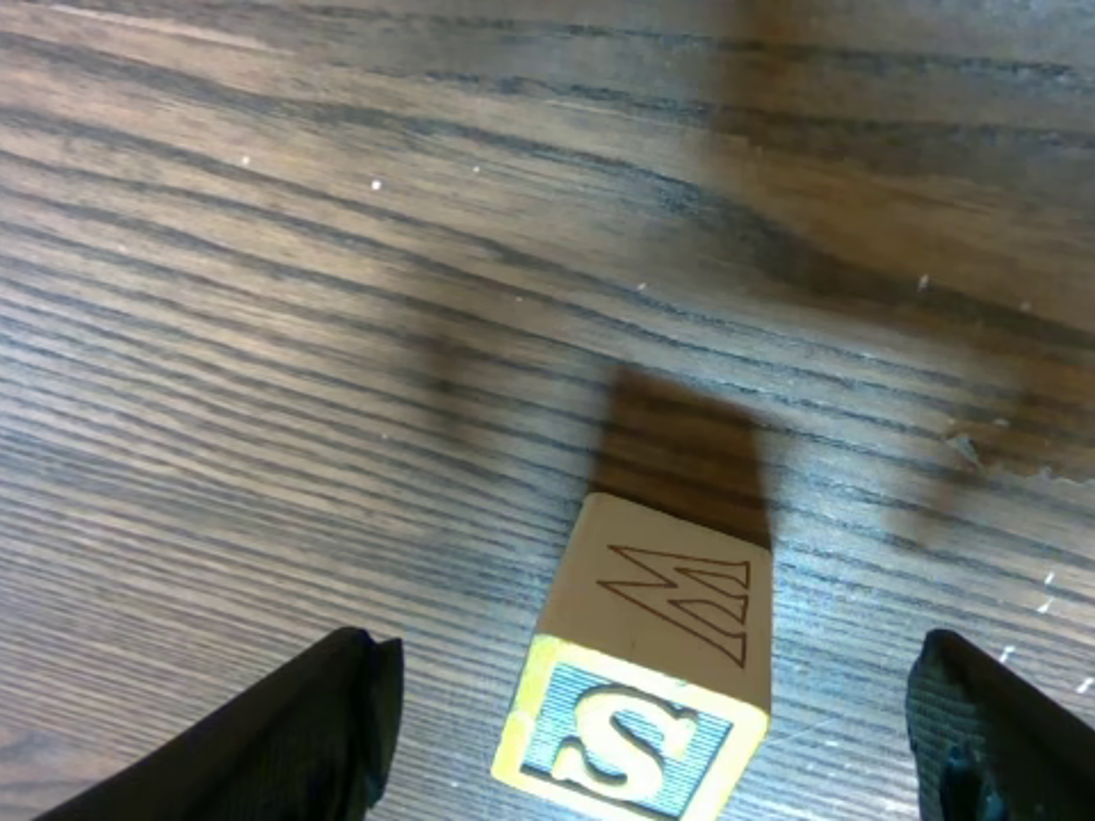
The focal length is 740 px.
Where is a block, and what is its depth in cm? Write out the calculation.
Position in the image: (642, 698)
Endpoints: (536, 634), (770, 712)
Size in the image = sqrt((770 - 536)^2 + (712 - 634)^2) = 247 px
Physical size: about 2.9 cm
Distance = focal length * physical size / size in the image = 740 * 2.9 / 247 = 8.7 cm
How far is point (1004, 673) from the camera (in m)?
0.078
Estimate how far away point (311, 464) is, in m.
0.122
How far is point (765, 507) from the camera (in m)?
0.109
